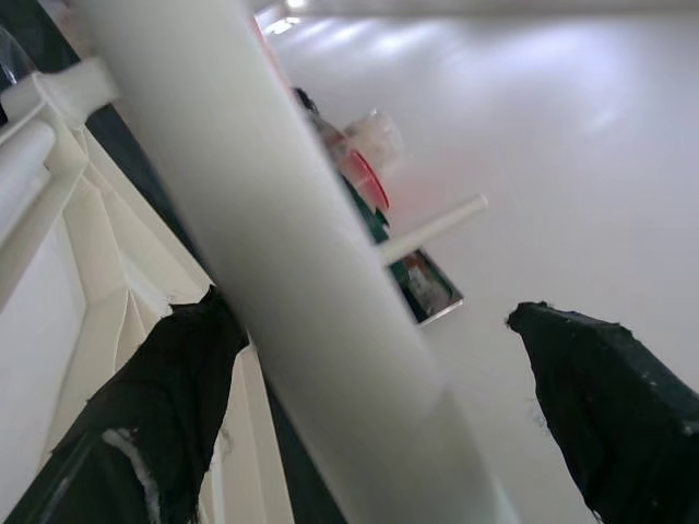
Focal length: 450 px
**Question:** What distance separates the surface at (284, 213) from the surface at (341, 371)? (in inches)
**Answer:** 1.2

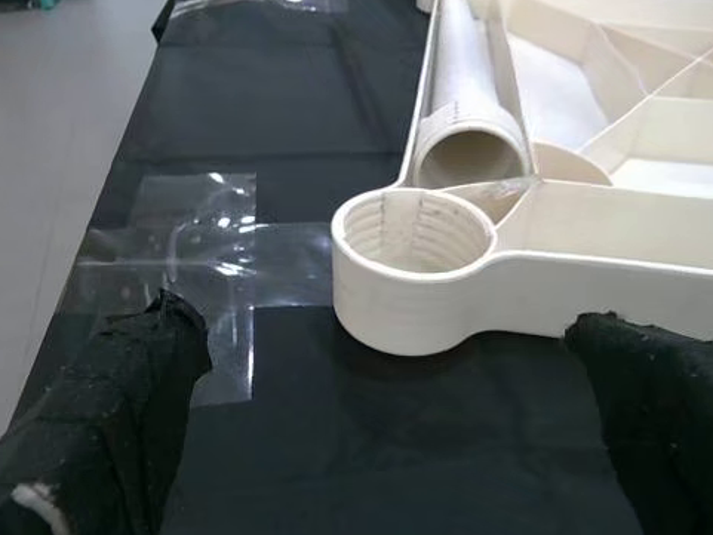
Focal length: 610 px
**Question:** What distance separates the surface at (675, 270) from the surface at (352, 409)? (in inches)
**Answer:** 4.1

